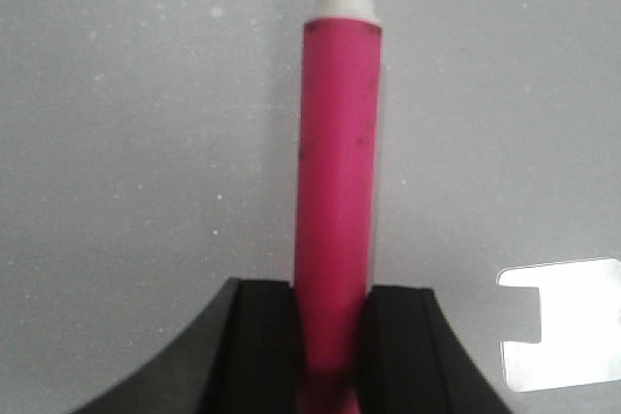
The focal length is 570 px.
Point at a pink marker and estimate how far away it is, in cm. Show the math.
Position in the image: (344, 35)
Endpoints: (296, 248), (370, 251)
Size in the image = √((370 - 296)² + (251 - 248)²) = 74 px
True size ≈ 1.4 cm
Depth = focal length · true size / size in the image = 570 · 1.4 / 74 = 10.8 cm
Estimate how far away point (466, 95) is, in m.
0.126
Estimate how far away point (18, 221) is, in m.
0.123
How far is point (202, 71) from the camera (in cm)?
12.3
